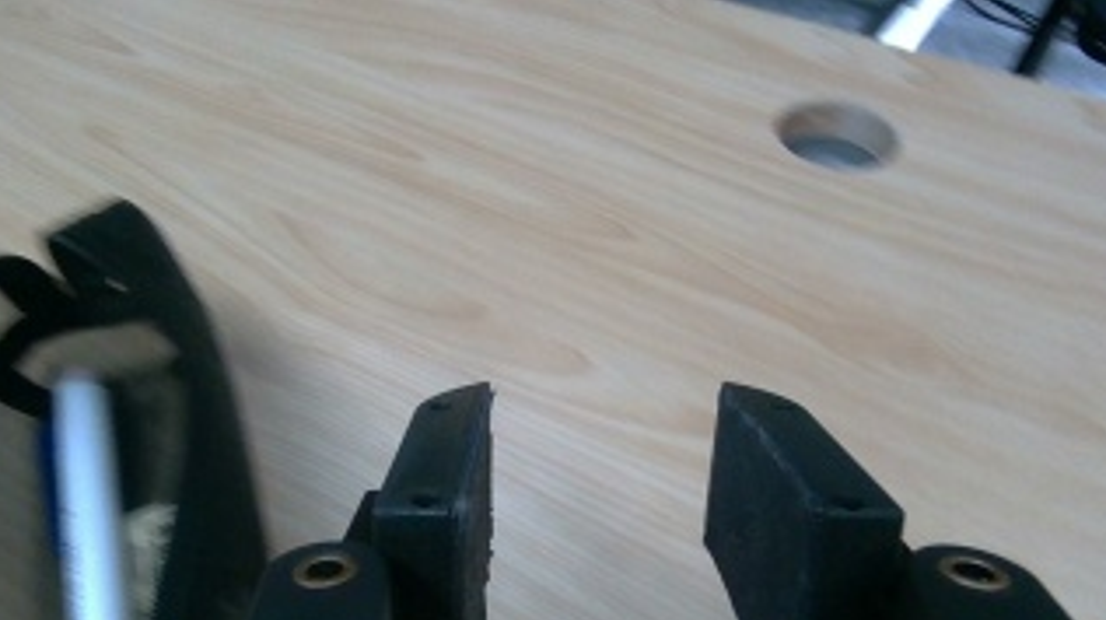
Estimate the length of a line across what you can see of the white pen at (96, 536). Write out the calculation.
Physical size ≈ 1.6 cm
Edges: (58, 540), (121, 534)
Size in pixels = sqrt((121 - 58)^2 + (540 - 534)^2) = 63 px
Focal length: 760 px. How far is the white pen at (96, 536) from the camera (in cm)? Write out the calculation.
Depth = focal length * physical size / size in pixels = 760 * 1.6 / 63 = 19.3 cm
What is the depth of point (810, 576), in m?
0.075
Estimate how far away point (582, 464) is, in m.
0.222
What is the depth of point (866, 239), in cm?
27.7
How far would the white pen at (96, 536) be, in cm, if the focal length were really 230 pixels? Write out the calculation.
Depth = focal length * physical size / size in pixels = 230 * 1.6 / 63 = 5.8 cm
